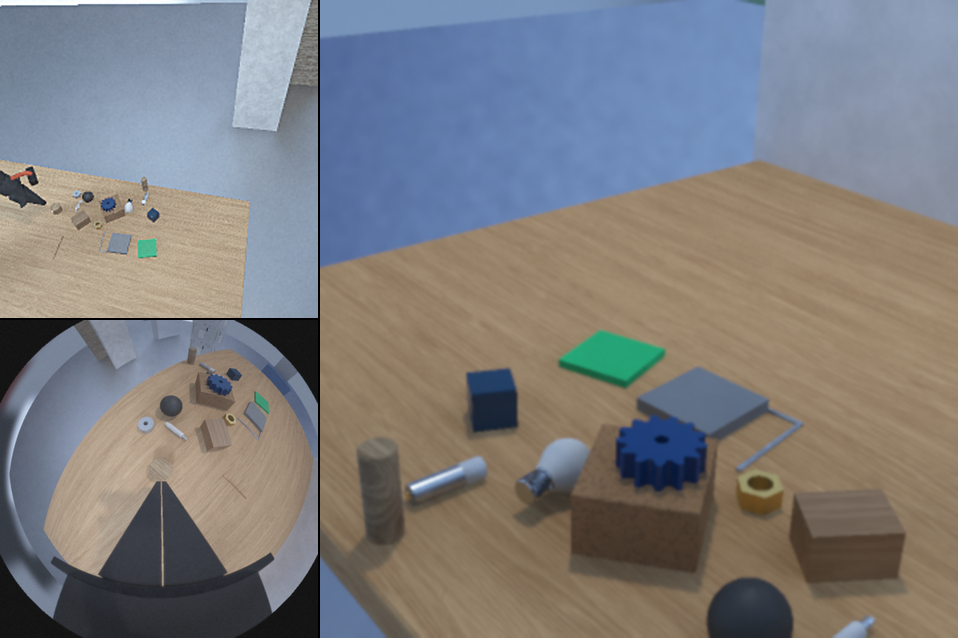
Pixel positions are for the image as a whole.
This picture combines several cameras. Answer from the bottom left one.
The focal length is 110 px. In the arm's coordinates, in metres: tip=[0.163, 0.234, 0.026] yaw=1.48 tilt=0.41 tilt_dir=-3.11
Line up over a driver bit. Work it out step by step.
Driver bit: pixel (234, 486)
Spot straight below the gripper: (163, 481)
Error right in the image ≈ 0.147 m
Error up in the image ≈ -0.014 m
Image right, in the arm's axes = (cos(yaw), sin(yaw)) = (cos(1.48), sin(1.48)) = (0.091, 0.996)
Image up, in the arm's axes = (-sin(yaw), cos(yaw)) = (-0.996, 0.091)
Move = error right × image right + error up × image up = 0.147 × (0.091, 0.996) + (-0.014) × (-0.996, 0.091) = (0.027, 0.145) m
Target = tip + move = (0.163, 0.234) + (0.027, 0.145) = (0.190, 0.379) m
Distance to move = √(0.027² + 0.145²) = 0.147 m
Already lined up (within 0.02 m)? 0.147 ≥ 0.02, so no
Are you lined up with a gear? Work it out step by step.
Gear: pixel (145, 422)
Spot straight below the gripper: (163, 481)
Error right in the image ≈ -0.029 m
Error up in the image ≈ 0.114 m
Image right, in the arm's axes = (cos(yaw), sin(yaw)) = (cos(1.48), sin(1.48)) = (0.091, 0.996)
Image up, in the arm's axes = (-sin(yaw), cos(yaw)) = (-0.996, 0.091)
Move = error right × image right + error up × image up = -0.029 × (0.091, 0.996) + 0.114 × (-0.996, 0.091) = (-0.116, -0.019) m
Target = tip + move = (0.163, 0.234) + (-0.116, -0.019) = (0.047, 0.215) m
Distance to move = √((-0.116)² + (-0.019)²) = 0.118 m
Lined up (within 0.02 m)? 0.118 ≥ 0.02, so no
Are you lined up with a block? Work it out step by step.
Block: pixel (215, 434)
Spot straight below the gripper: (163, 481)
Error right in the image ≈ 0.093 m
Error up in the image ≈ 0.080 m
Image right, in the arm's axes = (cos(yaw), sin(yaw)) = (cos(1.48), sin(1.48)) = (0.091, 0.996)
Image up, in the arm's axes = (-sin(yaw), cos(yaw)) = (-0.996, 0.091)
Move = error right × image right + error up × image up = 0.093 × (0.091, 0.996) + 0.080 × (-0.996, 0.091) = (-0.071, 0.100) m
Target = tip + move = (0.163, 0.234) + (-0.071, 0.100) = (0.092, 0.334) m
Distance to move = √((-0.071)² + 0.100²) = 0.123 m
Lined up (within 0.02 m)? 0.123 ≥ 0.02, so no
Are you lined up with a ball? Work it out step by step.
Ball: pixel (171, 406)
Spot straight below the gripper: (163, 481)
Error right in the image ≈ 0.019 m
Error up in the image ≈ 0.129 m
Image right, in the arm's axes = (cos(yaw), sin(yaw)) = (cos(1.48), sin(1.48)) = (0.091, 0.996)
Image up, in the arm's axes = (-sin(yaw), cos(yaw)) = (-0.996, 0.091)
Move = error right × image right + error up × image up = 0.019 × (0.091, 0.996) + 0.129 × (-0.996, 0.091) = (-0.127, 0.031) m
Target = tip + move = (0.163, 0.234) + (-0.127, 0.031) = (0.036, 0.265) m
Distance to move = √((-0.127)² + 0.031²) = 0.131 m
Lined up (within 0.02 m)? 0.131 ≥ 0.02, so no
